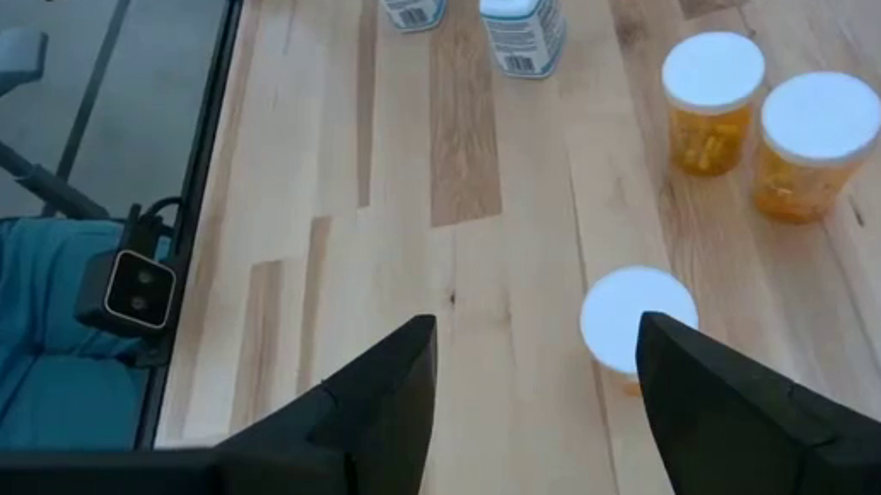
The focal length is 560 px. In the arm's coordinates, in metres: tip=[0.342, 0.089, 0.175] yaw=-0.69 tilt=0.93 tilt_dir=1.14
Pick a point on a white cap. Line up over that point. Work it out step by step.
White cap: at (823, 106)
Where the gripper would land: (637, 472)
Error right in the picture ≈ 0.103 m
Error up in the picture ≈ 0.130 m
Picture right, in the arm's axes = (cos(yaw), sin(yaw)) = (cos(-0.69), sin(-0.69)) = (0.771, -0.637)
Picture up, in the arm's axes = (-sin(yaw), cos(yaw)) = (0.637, 0.771)
Move = error right * picture right + error up * picture up = 0.103 * (0.771, -0.637) + 0.130 * (0.637, 0.771) = (0.162, 0.035) m
New position = tip + move = (0.342, 0.089) + (0.162, 0.035) = (0.504, 0.124) m
Length of the move = sqrt(0.162^2 + 0.035^2) = 0.166 m
Lined up before the move (within 0.02 m)? 0.166 >= 0.02, so no
